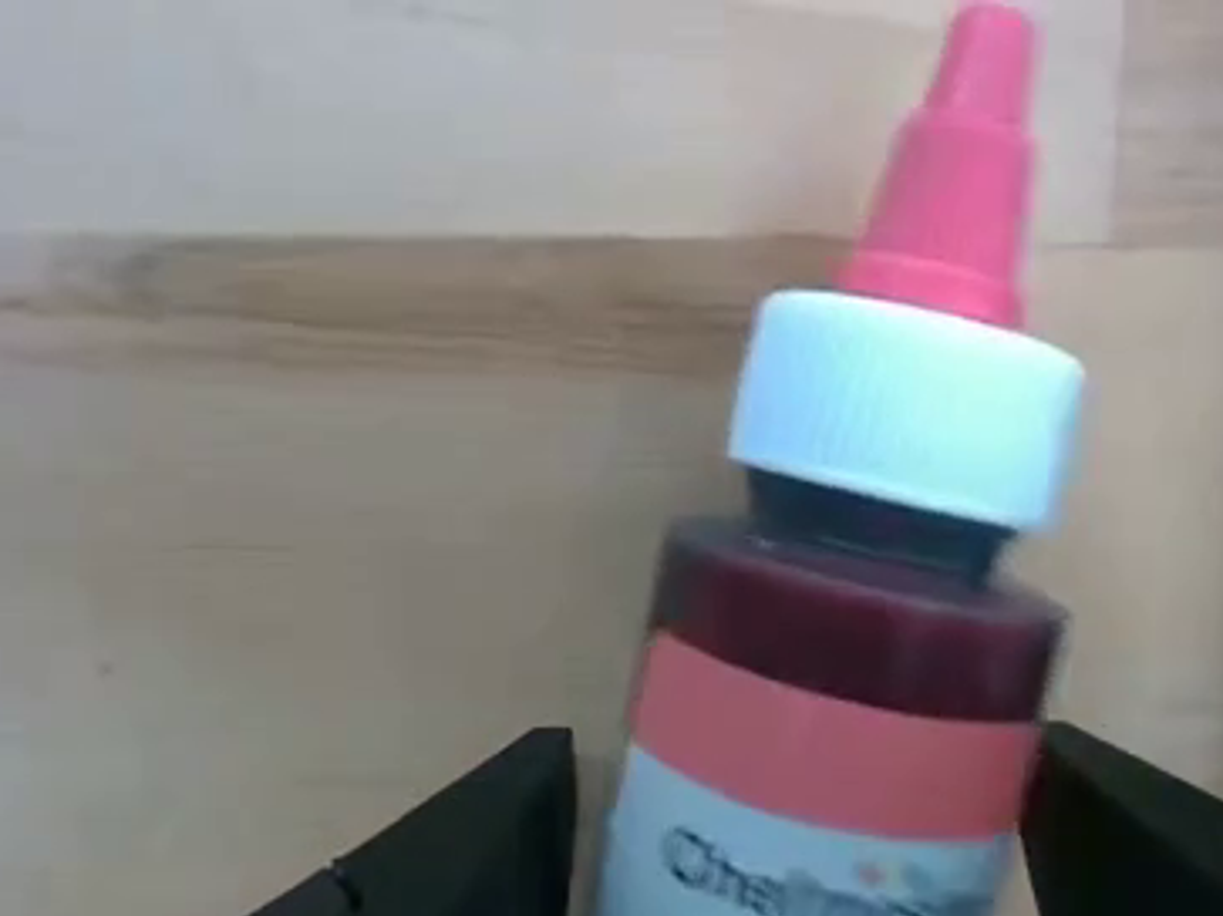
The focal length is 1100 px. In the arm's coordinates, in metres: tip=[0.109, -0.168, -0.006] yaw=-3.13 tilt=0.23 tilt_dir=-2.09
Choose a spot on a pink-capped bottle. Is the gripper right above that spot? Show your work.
Pink-capped bottle: at (833, 809)
Where the gripper would land: (826, 782)
Gap right in the image: about -0.004 m
Gap up in the image: about 0.006 m, after correcting for the viewing angle (in raw pixels, the point is below the landing spot)
Image right, in the arm's axes = (cos(yaw), sin(yaw)) = (cos(-3.13), sin(-3.13)) = (-1.000, -0.012)
Image up, in the arm's axes = (-sin(yaw), cos(yaw)) = (0.012, -1.000)
Move = gap right * image right + gap up * image up = -0.004 * (-1.000, -0.012) + 0.006 * (0.012, -1.000) = (0.004, -0.006) m
Target = tip + move = (0.109, -0.168) + (0.004, -0.006) = (0.113, -0.174) m
Distance to move = sqrt(0.004^2 + (-0.006)^2) = 0.007 m
Lined up (within 0.02 m)? 0.007 < 0.02, so yes
